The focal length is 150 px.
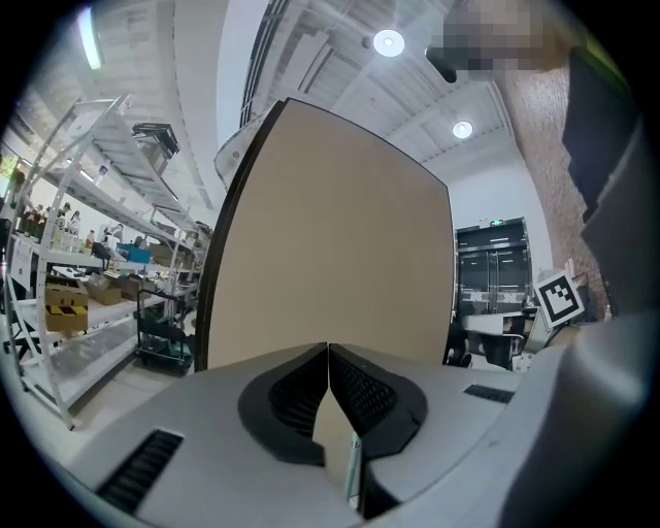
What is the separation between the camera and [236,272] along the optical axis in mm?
317

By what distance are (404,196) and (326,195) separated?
1.063 feet

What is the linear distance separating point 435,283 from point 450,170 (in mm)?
4935

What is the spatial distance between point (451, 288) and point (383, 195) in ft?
1.681

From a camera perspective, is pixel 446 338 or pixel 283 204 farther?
pixel 446 338

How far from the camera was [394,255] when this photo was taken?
0.481 metres

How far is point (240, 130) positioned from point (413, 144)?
521.9 centimetres

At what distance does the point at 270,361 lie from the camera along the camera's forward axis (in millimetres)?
78

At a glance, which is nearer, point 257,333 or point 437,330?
point 257,333

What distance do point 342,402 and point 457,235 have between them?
459.6 centimetres

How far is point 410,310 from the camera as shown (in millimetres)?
488

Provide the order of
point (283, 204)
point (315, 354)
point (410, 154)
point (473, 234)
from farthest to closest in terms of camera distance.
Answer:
point (410, 154) → point (473, 234) → point (283, 204) → point (315, 354)

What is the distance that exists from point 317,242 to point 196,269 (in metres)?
3.590

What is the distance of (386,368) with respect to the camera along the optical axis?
7.1 cm

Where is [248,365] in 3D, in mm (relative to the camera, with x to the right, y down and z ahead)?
(-45, 56, 70)

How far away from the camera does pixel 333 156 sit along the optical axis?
1.438 feet

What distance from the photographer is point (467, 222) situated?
119.94 inches

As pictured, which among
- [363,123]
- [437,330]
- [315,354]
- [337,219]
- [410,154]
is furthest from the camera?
[410,154]

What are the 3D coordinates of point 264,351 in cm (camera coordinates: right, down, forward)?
(-15.4, 20.4, 31.9)

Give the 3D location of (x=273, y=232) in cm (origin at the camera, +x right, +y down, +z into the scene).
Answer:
(-13.6, -7.4, 35.5)

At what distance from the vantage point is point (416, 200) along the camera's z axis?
1.832 ft

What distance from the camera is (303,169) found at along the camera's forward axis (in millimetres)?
398

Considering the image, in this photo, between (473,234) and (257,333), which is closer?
(257,333)
